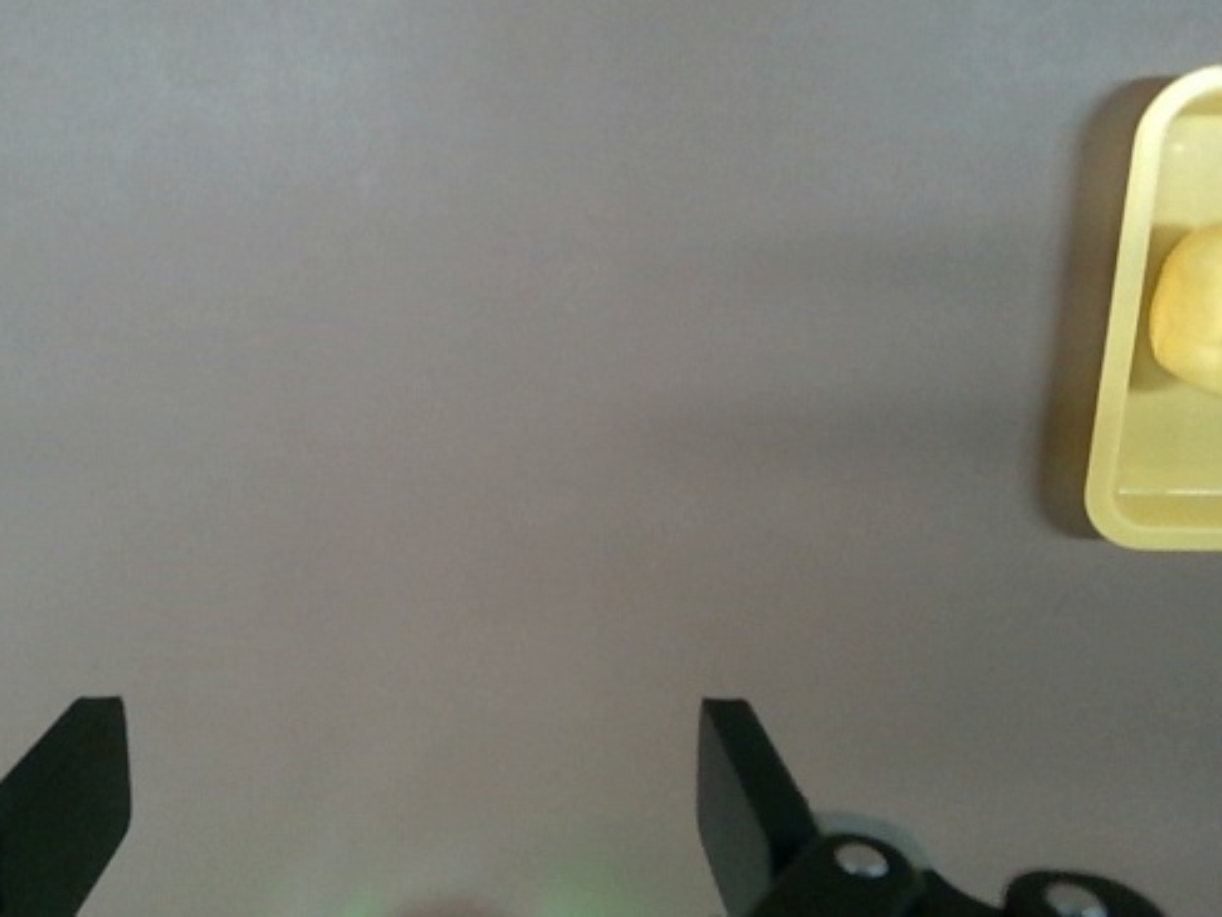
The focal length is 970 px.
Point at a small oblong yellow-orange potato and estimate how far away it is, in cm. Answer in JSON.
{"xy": [1210, 296], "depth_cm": 50.5}
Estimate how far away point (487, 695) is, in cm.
64.7
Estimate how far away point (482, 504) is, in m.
0.61
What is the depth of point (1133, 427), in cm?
55.7
